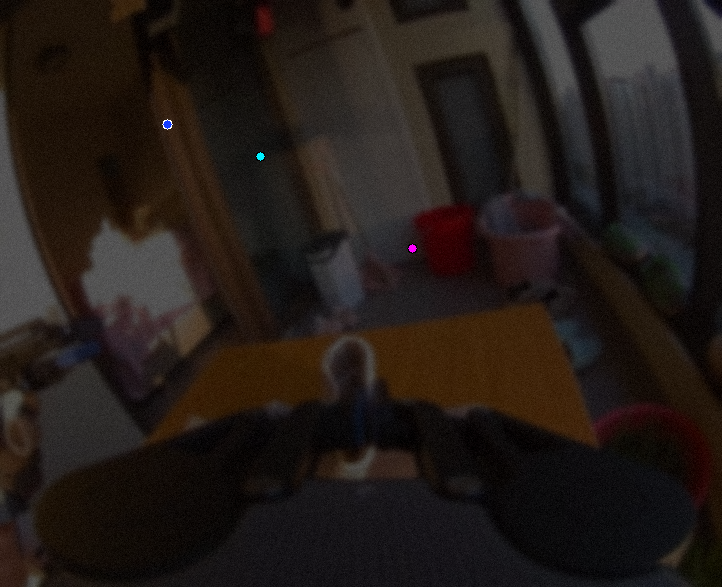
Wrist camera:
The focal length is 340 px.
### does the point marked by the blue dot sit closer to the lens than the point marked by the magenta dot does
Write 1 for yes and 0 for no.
1

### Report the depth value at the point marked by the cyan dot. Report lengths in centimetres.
185.5

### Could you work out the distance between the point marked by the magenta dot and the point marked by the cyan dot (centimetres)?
110.8

